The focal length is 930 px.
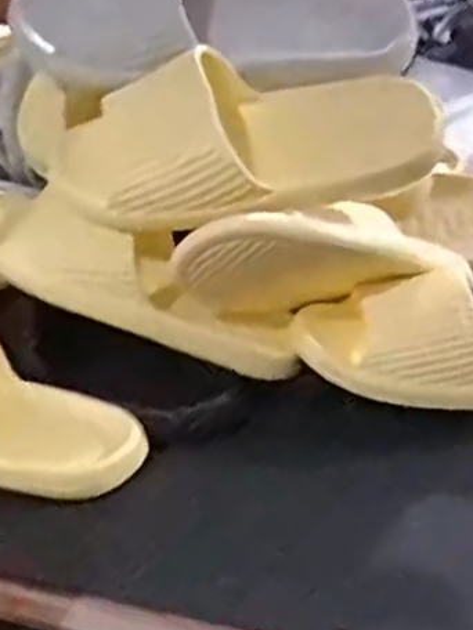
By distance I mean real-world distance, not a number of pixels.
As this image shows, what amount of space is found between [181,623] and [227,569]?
17.0 cm

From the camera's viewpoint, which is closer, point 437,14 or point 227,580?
point 227,580

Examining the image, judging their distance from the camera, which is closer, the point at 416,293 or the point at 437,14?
the point at 416,293

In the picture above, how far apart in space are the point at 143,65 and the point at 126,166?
83 mm

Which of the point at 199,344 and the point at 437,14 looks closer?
the point at 199,344

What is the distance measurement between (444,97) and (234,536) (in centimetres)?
99.5

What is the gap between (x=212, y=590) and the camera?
63.6 cm

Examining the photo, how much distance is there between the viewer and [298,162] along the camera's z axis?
2.068 feet

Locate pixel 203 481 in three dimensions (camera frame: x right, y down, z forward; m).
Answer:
(-0.022, 0.113, 0.621)

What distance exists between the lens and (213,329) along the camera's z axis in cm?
62.0

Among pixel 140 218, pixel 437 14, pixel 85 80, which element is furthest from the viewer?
pixel 437 14

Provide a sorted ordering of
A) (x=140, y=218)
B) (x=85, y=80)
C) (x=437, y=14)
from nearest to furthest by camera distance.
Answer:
1. (x=140, y=218)
2. (x=85, y=80)
3. (x=437, y=14)

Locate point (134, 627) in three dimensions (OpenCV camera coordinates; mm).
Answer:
(-53, 162, 466)

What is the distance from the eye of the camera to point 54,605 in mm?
483

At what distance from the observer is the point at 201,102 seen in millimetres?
585

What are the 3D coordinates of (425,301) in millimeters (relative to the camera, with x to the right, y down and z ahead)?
(123, -8, 607)

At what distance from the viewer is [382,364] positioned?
0.600 meters

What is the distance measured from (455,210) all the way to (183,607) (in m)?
0.369

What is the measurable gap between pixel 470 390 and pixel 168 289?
20.9 cm

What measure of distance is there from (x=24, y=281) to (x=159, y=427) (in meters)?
0.129

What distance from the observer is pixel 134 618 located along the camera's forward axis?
0.470 m

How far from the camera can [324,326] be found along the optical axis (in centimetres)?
62.6

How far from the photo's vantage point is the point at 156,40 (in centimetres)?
64.3
